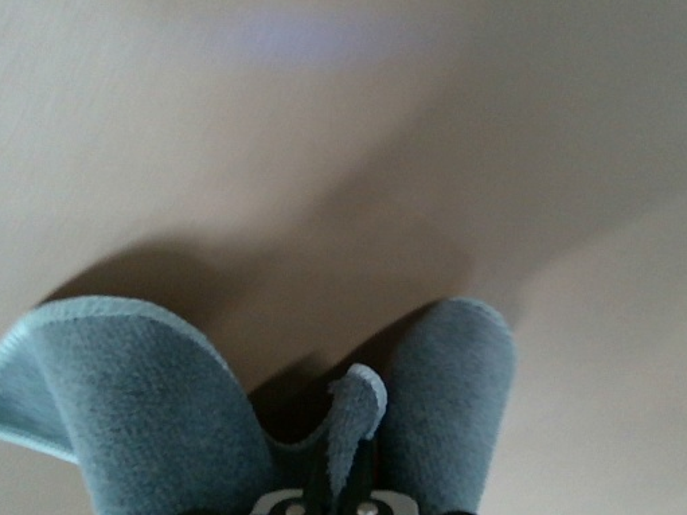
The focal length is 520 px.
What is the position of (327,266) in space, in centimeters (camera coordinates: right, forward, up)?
(-0.6, 18.9, -0.4)

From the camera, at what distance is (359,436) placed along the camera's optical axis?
145 millimetres

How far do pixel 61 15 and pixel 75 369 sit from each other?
9.5 centimetres

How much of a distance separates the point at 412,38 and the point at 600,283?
4.94 inches

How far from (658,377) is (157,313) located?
0.747 feet

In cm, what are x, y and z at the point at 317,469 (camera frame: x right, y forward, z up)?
(-0.7, 13.7, -5.7)

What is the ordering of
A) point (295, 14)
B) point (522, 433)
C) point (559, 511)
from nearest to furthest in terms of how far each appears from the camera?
1. point (295, 14)
2. point (522, 433)
3. point (559, 511)

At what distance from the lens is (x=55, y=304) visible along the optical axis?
0.164 m

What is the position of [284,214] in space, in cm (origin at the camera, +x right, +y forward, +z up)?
(-2.0, 17.8, 1.4)

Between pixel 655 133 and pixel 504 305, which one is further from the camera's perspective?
pixel 504 305

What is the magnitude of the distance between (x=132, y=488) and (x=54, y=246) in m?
0.084

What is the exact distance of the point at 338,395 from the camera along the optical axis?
163 millimetres

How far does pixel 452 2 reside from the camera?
153mm

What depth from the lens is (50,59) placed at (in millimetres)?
149

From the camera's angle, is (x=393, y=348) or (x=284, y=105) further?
(x=393, y=348)

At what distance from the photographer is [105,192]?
0.168m

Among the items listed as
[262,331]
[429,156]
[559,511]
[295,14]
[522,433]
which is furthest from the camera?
[559,511]

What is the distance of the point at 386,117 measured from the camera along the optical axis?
0.546 feet

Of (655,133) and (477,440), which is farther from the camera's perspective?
(655,133)

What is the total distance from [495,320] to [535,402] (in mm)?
72

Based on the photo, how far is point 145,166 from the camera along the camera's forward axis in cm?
16.5

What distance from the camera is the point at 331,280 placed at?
19.2 cm
